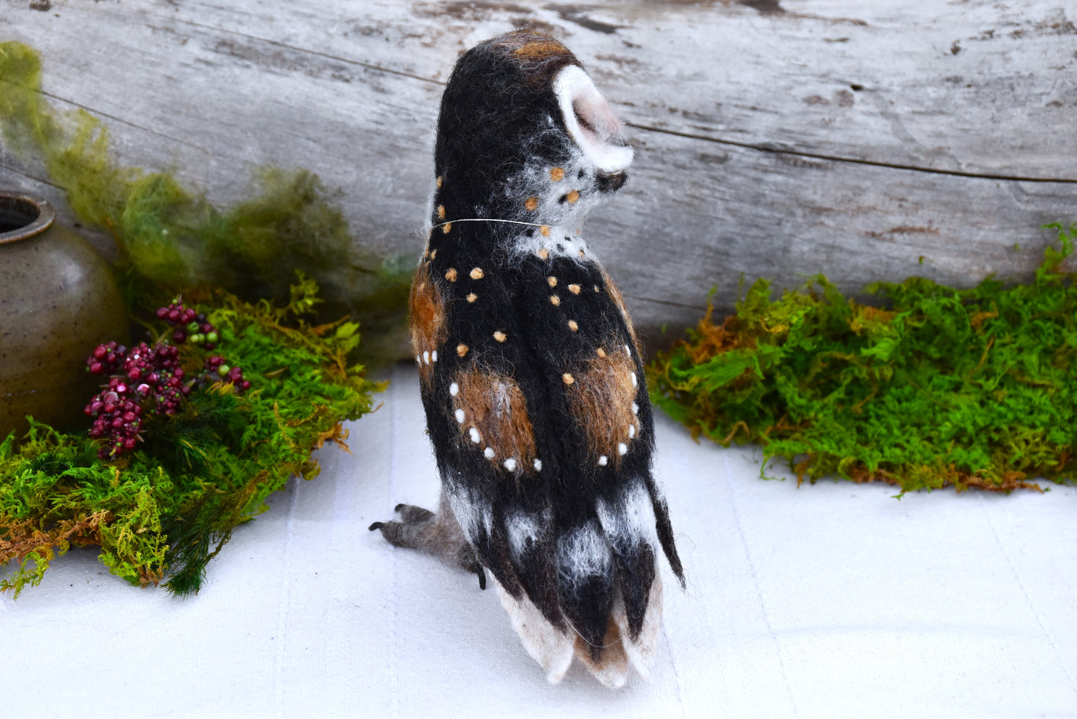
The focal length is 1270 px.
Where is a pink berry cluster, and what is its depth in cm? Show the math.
Location: (150, 380)
Edges: (89, 430), (215, 329)
Size in the image = sqrt((215 - 89)^2 + (430 - 329)^2) = 161 px
Real size ≈ 6.5 cm
Depth = focal length * real size / size in the image = 1270 * 6.5 / 161 = 51.3 cm
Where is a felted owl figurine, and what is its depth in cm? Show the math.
Location: (537, 365)
Edges: (500, 36), (564, 672)
Size in the image = sqrt((564 - 500)^2 + (672 - 36)^2) = 639 px
Real size ≈ 20.7 cm
Depth = focal length * real size / size in the image = 1270 * 20.7 / 639 = 41.1 cm
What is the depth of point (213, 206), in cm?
58.9
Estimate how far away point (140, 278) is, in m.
0.589
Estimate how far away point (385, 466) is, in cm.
56.9
